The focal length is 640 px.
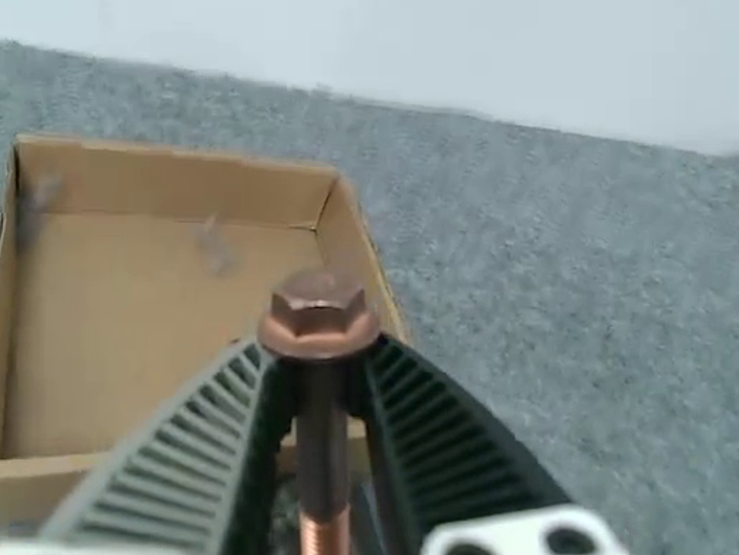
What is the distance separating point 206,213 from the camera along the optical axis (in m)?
0.374

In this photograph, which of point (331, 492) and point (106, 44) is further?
point (106, 44)

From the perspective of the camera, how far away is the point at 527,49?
0.519 metres

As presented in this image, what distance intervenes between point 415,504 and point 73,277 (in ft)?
0.941

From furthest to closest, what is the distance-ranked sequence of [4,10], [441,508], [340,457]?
1. [4,10]
2. [340,457]
3. [441,508]

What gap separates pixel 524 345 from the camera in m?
0.406

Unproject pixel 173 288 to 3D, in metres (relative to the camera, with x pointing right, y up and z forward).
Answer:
(-0.103, -0.006, 0.340)

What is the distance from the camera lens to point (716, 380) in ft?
1.439

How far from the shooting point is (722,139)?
0.652 meters

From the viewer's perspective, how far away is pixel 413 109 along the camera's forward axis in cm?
53.7

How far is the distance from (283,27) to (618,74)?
29.8cm

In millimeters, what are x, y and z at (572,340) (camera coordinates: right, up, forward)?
(133, -41, 422)

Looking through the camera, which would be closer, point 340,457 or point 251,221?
point 340,457

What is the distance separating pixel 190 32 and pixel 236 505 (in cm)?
42.8

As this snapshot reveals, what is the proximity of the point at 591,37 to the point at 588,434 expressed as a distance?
32.9cm

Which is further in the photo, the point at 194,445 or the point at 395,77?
the point at 395,77

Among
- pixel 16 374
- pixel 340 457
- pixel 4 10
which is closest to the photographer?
pixel 340 457

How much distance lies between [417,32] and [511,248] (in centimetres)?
18.0

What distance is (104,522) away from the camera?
8.1 centimetres

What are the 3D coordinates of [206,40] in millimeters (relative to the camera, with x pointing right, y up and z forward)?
(-115, 168, 454)

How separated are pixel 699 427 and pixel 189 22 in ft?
1.410

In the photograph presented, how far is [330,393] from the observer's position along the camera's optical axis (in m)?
0.117

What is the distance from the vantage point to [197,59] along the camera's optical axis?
464 mm
